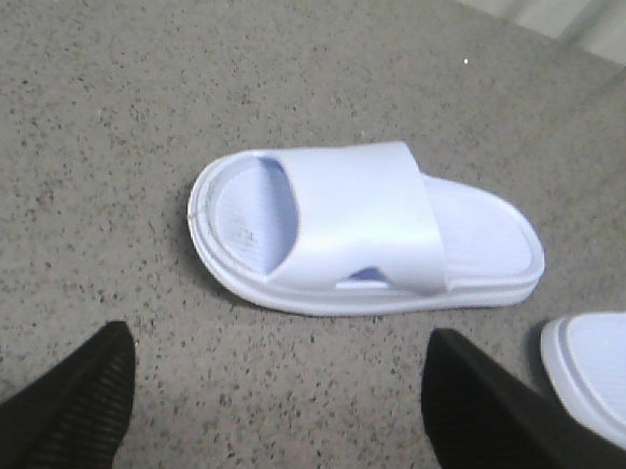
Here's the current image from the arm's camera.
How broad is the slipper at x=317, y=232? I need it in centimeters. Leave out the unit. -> 9.6
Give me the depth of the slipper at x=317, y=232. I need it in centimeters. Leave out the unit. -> 26.0
